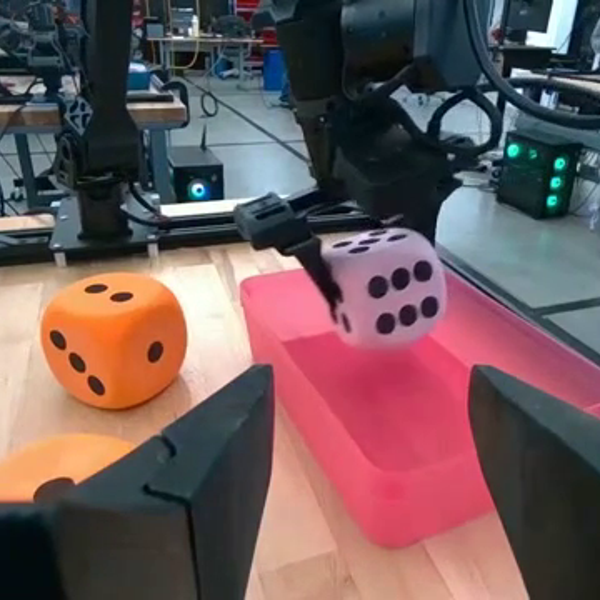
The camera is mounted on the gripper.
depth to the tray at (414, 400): 43.1 centimetres
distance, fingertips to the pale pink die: 27.5 centimetres
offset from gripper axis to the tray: right 5.7 centimetres, then down 17.4 centimetres
